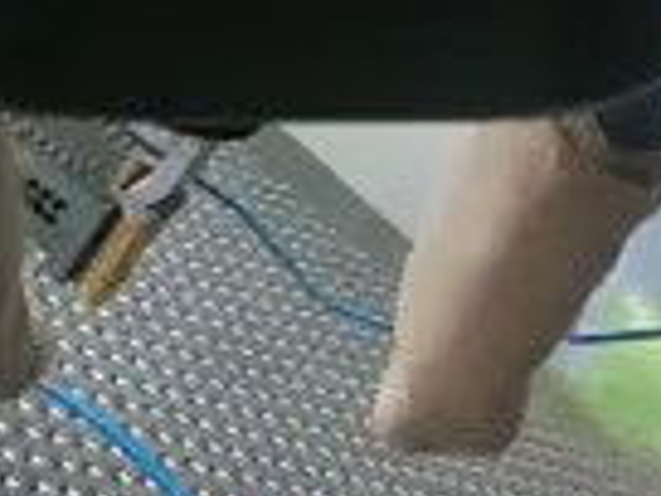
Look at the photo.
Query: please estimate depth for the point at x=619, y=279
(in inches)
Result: 41.4 in.
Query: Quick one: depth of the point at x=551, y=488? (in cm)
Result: 83.8 cm.
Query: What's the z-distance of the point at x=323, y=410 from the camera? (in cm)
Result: 75.1 cm.
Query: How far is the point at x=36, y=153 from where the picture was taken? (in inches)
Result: 12.3 in.
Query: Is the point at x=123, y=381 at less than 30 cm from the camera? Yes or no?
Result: No.
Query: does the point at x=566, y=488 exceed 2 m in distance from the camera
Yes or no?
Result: No.
